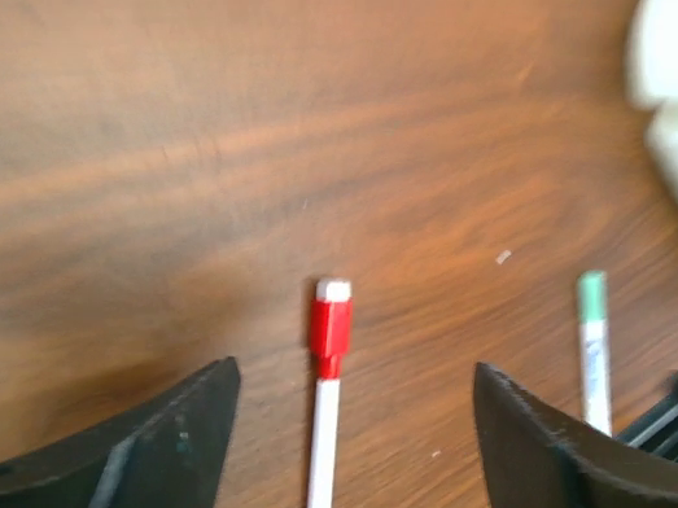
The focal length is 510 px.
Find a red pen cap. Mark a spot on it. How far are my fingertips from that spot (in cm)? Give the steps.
Where the fingertips would meet: pixel (353, 374), depth ≈ 14.8 cm
Red pen cap: pixel (331, 305), depth ≈ 20.3 cm
Ahead = object depth − fingertip depth = 20.3 − 14.8 = 5.5 cm
Right of the fingertips ≈ -1.2 cm
Down from the fingertips ≈ -1.9 cm
Total distance = √(ahead² + right² + down²) = √(5.5² + (-1.2)² + (-1.9)²) = 5.9 cm
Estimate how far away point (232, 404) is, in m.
0.143
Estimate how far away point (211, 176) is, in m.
0.181
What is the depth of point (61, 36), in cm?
15.0
